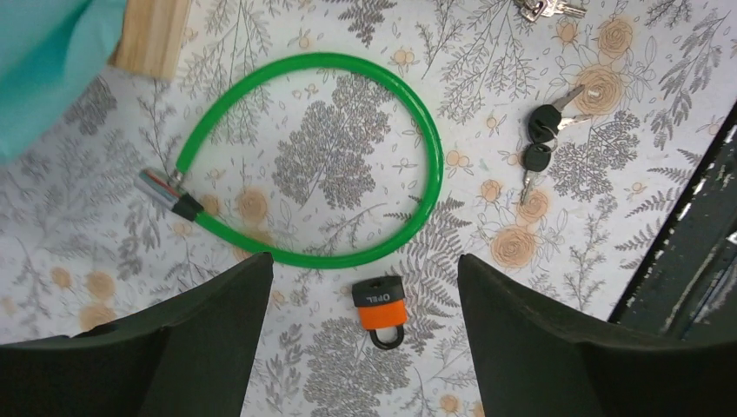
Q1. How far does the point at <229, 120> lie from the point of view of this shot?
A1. roughly 321 mm

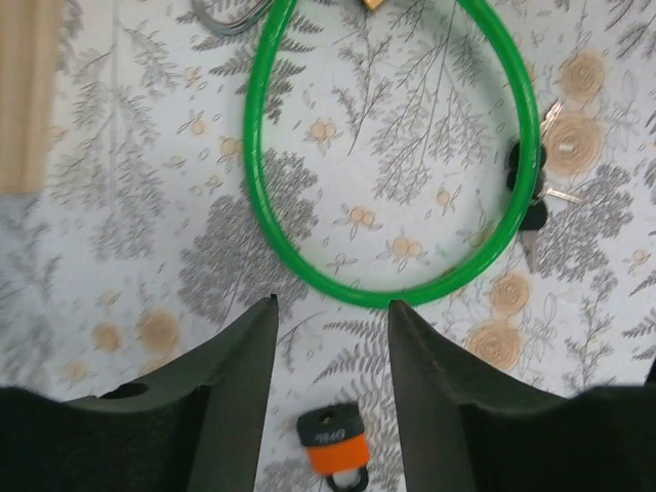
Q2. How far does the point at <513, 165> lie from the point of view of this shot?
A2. roughly 284 mm

